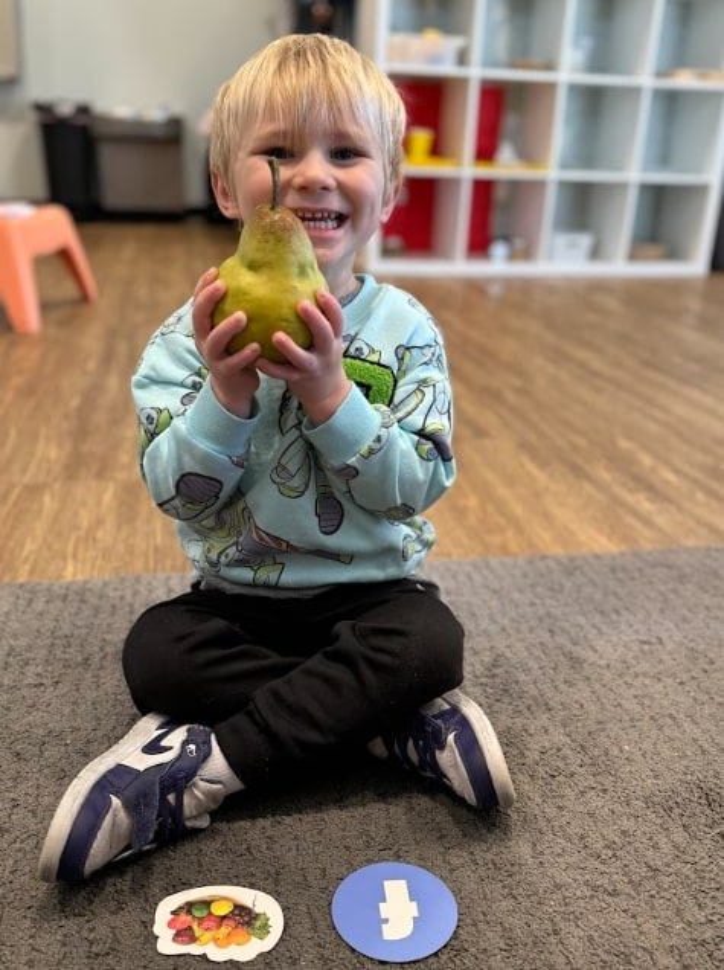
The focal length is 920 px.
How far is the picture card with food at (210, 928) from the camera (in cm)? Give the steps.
Opposite edges: (153, 923), (284, 923)
Actual span ~ 8.5 cm
Apparent span = 284 - 153 = 131 px
Depth = focal length * actual span / apparent span = 920 * 8.5 / 131 = 59.7 cm
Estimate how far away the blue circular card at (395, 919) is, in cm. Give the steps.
Opposite edges: (330, 912), (458, 912)
Actual span ~ 8.4 cm
Apparent span = 458 - 330 = 128 px
Depth = focal length * actual span / apparent span = 920 * 8.4 / 128 = 60.4 cm
